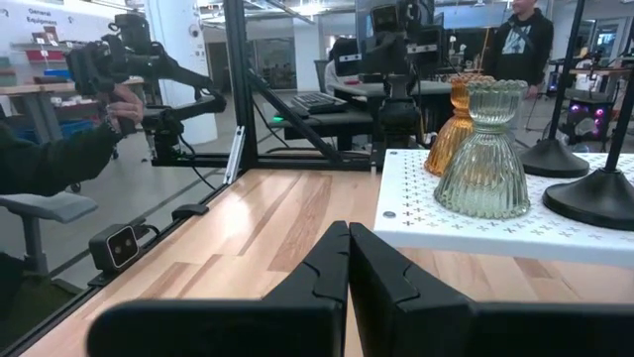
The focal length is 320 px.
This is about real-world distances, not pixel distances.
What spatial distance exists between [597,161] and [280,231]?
410 mm

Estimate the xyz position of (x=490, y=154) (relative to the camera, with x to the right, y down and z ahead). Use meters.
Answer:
(0.126, -0.020, 0.233)

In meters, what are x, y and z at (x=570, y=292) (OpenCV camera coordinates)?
(0.282, 0.124, 0.355)

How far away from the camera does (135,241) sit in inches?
17.40

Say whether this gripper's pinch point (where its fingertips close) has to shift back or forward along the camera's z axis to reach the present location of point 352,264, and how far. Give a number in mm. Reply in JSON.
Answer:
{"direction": "back", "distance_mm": 23}

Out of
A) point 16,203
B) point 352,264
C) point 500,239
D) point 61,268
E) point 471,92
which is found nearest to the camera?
point 352,264

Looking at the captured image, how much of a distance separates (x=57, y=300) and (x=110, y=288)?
451 millimetres

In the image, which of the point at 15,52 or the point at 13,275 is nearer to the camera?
the point at 13,275

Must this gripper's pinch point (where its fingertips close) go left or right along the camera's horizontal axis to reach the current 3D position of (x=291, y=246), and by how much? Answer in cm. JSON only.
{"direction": "left", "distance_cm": 4.9}

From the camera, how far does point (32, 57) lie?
3.559 metres

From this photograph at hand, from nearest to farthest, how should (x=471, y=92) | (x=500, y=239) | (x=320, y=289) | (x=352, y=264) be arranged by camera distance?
(x=320, y=289) < (x=352, y=264) < (x=500, y=239) < (x=471, y=92)

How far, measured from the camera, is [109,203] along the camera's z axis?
289.9 cm

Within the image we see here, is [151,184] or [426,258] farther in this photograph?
[151,184]

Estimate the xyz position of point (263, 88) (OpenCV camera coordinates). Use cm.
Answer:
(-13.0, -21.8, 75.8)

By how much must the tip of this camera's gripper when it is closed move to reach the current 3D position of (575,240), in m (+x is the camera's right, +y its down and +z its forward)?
(0.150, 0.018, 0.089)

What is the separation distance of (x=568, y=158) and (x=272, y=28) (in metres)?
4.470

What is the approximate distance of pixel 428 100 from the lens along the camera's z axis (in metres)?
1.142

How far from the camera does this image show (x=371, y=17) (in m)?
0.517

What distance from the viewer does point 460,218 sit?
23.0cm

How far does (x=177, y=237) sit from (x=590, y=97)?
454.6 cm

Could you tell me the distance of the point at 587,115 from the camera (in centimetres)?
333.5

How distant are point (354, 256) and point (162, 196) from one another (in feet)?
10.752

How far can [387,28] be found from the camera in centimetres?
51.3

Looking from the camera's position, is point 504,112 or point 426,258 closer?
point 504,112

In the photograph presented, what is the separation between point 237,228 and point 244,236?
0.032 m

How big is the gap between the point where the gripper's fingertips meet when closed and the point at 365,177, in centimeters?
63.4

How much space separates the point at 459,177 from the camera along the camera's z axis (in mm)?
242
